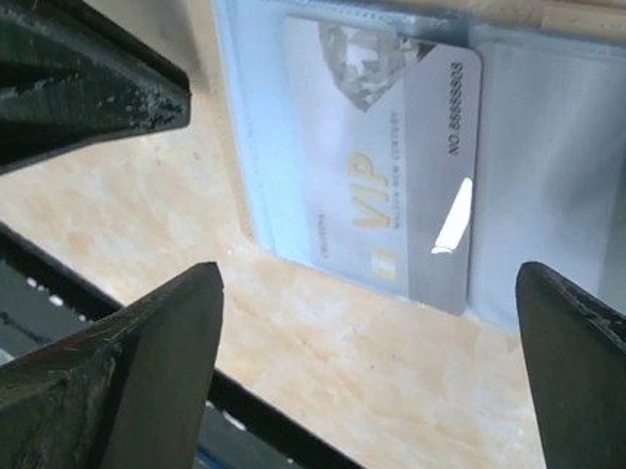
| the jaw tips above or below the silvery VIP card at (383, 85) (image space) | Below. |
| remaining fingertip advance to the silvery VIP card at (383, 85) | 0.04 m. |
